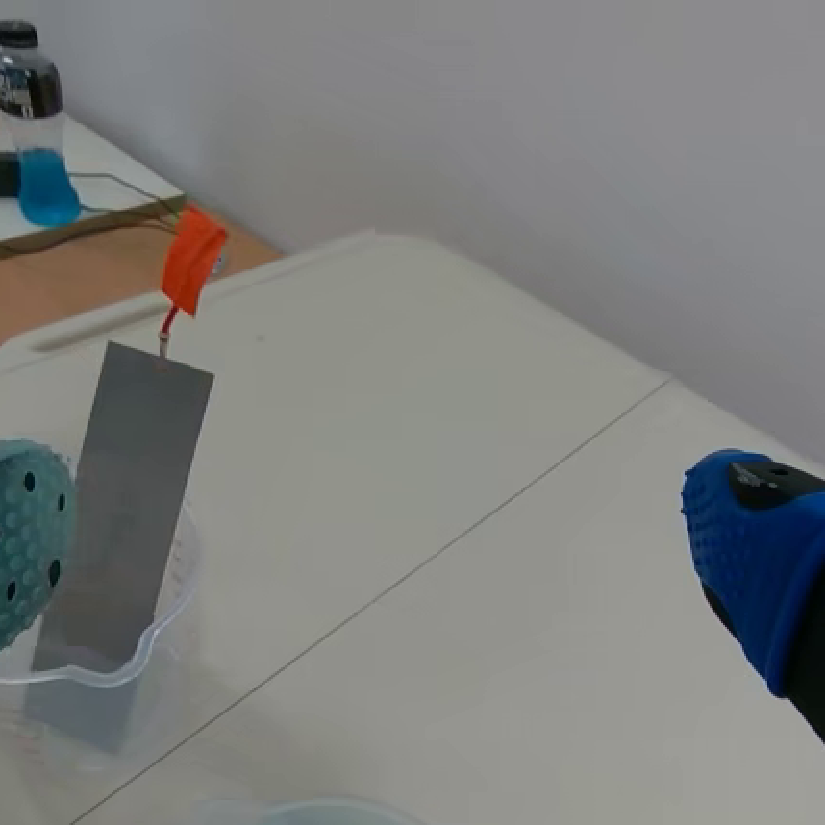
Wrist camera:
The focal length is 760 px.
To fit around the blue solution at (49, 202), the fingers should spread 6.1 centimetres.
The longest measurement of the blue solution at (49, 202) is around 9.0 centimetres.
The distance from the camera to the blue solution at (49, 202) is 93.6 centimetres.
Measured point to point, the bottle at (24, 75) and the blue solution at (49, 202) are 15.7 centimetres apart.
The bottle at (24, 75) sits 82.1 centimetres from the camera.
